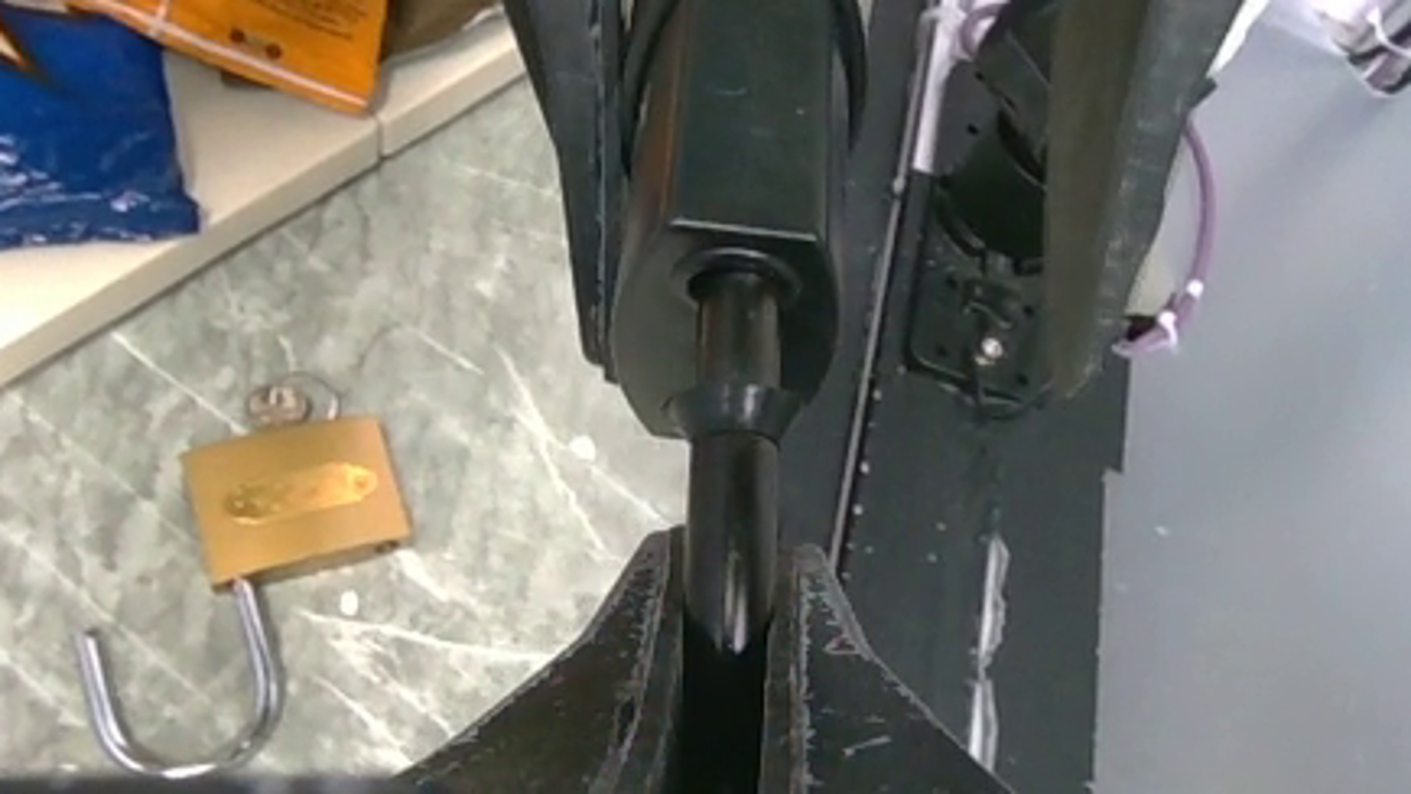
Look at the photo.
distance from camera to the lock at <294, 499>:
436 mm.
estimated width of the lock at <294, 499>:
66 mm.
